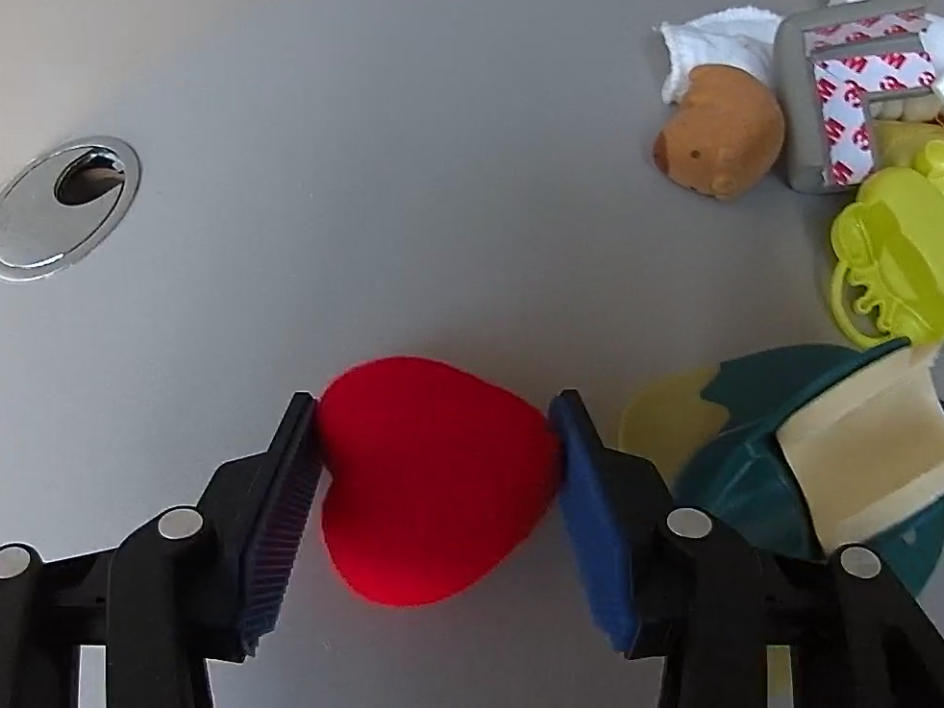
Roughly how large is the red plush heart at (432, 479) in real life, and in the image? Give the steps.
True size: about 4.1 cm
Edge pixels: (332, 484), (557, 474)
Size in pixels = sqrt((557 - 332)^2 + (484 - 474)^2) = 225 px
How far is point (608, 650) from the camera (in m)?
0.097
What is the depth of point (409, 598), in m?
0.099
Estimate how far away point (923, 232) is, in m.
0.124
